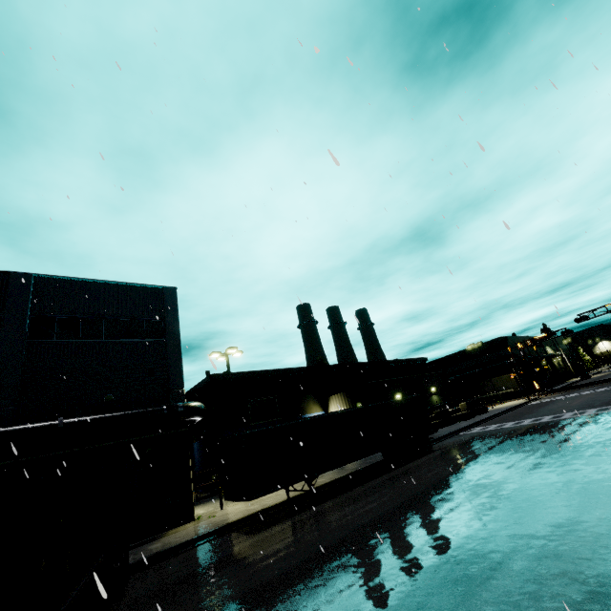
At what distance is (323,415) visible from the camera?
1734 cm

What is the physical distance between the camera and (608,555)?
569 cm

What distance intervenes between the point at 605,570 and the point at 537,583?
3.83 ft

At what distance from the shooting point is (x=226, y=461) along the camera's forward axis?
1495cm

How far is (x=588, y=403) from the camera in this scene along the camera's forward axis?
87.2 ft

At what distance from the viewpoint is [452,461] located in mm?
17016

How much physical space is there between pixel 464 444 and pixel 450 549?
16.7 metres

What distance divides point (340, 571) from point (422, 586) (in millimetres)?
2335

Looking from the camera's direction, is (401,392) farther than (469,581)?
Yes

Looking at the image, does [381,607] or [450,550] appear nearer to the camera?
[381,607]

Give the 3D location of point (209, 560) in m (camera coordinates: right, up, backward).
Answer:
(-3.41, -9.07, -10.85)

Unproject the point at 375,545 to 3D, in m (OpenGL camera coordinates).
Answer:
(1.99, -6.80, -8.65)

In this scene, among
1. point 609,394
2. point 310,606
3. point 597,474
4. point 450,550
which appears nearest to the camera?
point 310,606

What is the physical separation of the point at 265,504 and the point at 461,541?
1202 cm

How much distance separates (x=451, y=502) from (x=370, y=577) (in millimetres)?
5050

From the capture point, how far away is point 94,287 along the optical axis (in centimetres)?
1956

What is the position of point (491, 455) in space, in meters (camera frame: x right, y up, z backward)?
(9.77, -7.91, -16.08)

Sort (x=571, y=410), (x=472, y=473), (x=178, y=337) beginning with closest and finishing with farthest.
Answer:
(x=472, y=473), (x=178, y=337), (x=571, y=410)

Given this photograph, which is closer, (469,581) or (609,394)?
(469,581)

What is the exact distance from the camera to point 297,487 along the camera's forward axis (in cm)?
1962

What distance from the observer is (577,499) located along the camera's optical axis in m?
8.34

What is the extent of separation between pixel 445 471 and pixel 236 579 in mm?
11097

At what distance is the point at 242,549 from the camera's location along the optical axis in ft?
36.7
